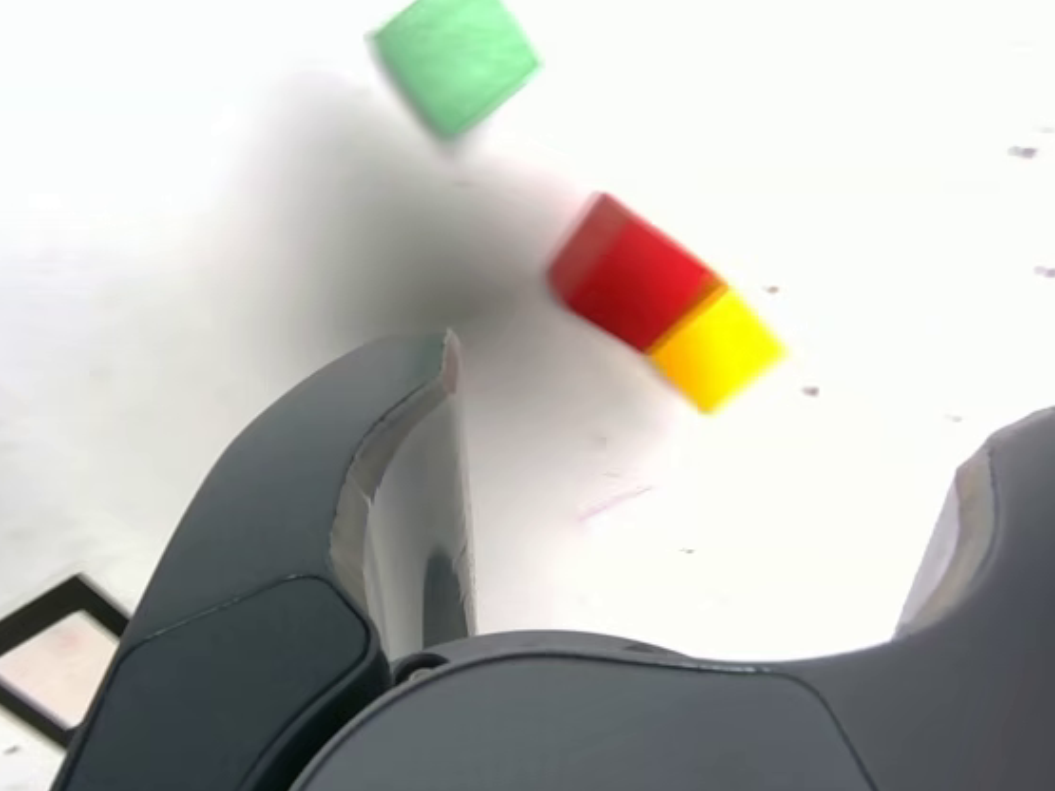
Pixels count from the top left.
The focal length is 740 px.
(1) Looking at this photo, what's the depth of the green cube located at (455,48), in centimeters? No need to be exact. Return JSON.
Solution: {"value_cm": 23}
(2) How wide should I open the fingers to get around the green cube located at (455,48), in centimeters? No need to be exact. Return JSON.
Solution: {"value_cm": 4}
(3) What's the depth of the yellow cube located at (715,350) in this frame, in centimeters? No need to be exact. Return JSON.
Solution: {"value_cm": 28}
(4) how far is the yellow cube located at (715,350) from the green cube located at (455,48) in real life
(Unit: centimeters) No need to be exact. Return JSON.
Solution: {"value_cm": 14}
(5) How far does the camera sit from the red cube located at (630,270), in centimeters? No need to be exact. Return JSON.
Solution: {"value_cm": 26}
